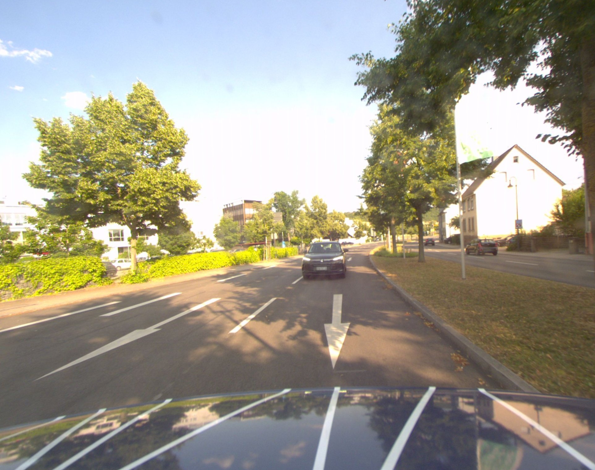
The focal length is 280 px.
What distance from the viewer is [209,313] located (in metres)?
7.48

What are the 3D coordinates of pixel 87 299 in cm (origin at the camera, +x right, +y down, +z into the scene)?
(-694, 223, 1059)

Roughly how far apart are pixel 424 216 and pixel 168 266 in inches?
585

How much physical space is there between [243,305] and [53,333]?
153 inches

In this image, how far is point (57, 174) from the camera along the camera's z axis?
11.7 metres

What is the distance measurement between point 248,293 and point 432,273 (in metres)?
7.65

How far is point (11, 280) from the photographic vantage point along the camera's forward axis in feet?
34.5

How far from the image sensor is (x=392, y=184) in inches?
489

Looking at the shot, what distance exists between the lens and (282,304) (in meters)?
7.87

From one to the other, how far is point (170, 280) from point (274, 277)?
17.2 ft

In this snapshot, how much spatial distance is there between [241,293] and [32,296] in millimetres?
7115

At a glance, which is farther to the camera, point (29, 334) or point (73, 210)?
point (73, 210)

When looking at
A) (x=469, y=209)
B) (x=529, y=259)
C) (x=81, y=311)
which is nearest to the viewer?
(x=81, y=311)

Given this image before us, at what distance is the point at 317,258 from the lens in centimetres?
1168

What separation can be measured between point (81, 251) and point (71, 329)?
711 inches

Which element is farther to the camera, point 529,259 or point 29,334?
point 529,259

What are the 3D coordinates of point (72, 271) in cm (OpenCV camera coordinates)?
(-842, 142, 1212)

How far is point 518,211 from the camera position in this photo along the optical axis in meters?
31.2

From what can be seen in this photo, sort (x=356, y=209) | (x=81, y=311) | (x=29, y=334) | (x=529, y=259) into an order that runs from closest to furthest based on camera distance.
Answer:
(x=29, y=334) < (x=81, y=311) < (x=529, y=259) < (x=356, y=209)

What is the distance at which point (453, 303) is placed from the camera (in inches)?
242

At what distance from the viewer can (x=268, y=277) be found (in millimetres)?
14644

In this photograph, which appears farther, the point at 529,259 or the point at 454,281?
the point at 529,259

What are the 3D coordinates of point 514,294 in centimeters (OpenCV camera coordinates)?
(562, 154, 644)
